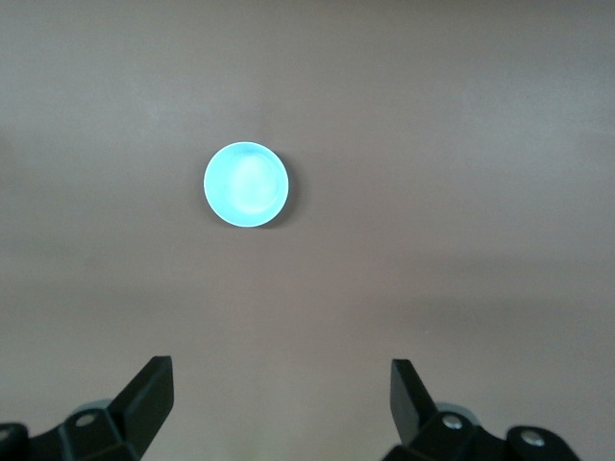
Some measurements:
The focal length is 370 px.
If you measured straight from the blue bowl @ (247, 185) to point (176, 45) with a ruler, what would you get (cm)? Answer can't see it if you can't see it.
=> 22.7 cm
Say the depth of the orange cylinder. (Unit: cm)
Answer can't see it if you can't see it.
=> can't see it
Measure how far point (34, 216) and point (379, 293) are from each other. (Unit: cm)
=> 56.2 cm
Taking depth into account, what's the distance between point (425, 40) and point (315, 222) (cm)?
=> 30.5 cm
